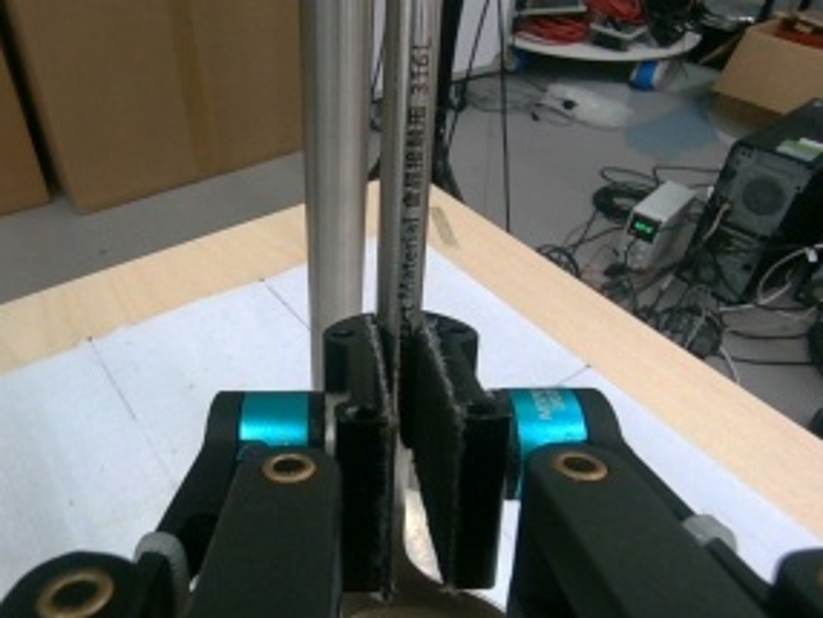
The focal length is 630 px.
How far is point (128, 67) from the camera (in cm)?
156.5
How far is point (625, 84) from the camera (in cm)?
240.3
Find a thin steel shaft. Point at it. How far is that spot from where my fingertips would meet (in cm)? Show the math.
Where the fingertips would meet: pixel (380, 380), depth: about 11.2 cm
Thin steel shaft: pixel (346, 145), depth: about 19.4 cm
Ahead = object depth - fingertip depth = 19.4 - 11.2 = 8.2 cm
Right of the fingertips: about -0.4 cm
Down from the fingertips: about -6.8 cm
Straight-line distance = sqrt(ahead^2 + right^2 + down^2) = sqrt(8.2^2 + (-0.4)^2 + (-6.8)^2) = 10.7 cm
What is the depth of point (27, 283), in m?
1.510
